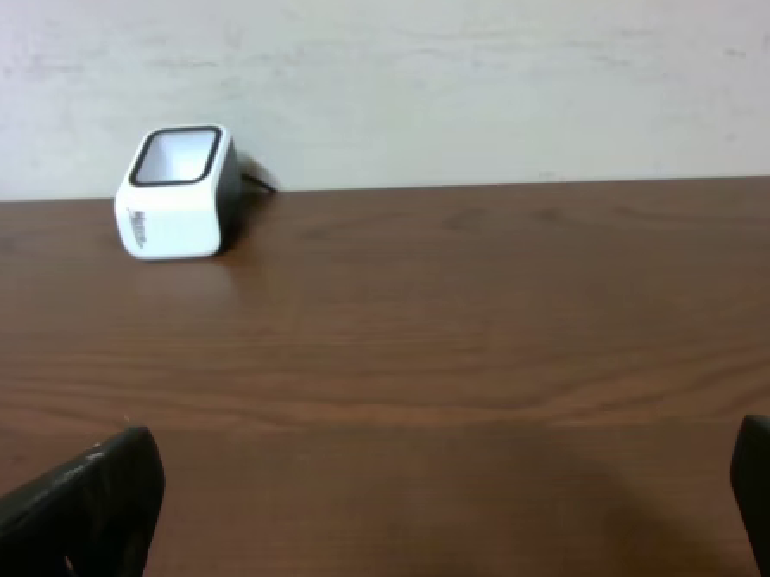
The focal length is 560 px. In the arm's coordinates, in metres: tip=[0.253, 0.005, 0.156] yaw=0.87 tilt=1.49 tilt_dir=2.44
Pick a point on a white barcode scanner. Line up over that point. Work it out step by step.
White barcode scanner: at (178, 194)
Going straight down, the gripper lands: below the image
Offset right in the image ≈ -0.225 m
Offset up in the image ≈ 0.377 m
Image right, in the arm's axes = (cos(yaw), sin(yaw)) = (cos(0.87), sin(0.87)) = (0.645, 0.764)
Image up, in the arm's axes = (-sin(yaw), cos(yaw)) = (-0.764, 0.645)
Move = offset right × image right + offset up × image up = -0.225 × (0.645, 0.764) + 0.377 × (-0.764, 0.645) = (-0.433, 0.071) m
New position = tip + move = (0.253, 0.005) + (-0.433, 0.071) = (-0.180, 0.076) m
Distance to move = √((-0.433)² + 0.071²) = 0.439 m
Already lined up (within 0.02 m)? 0.439 ≥ 0.02, so no
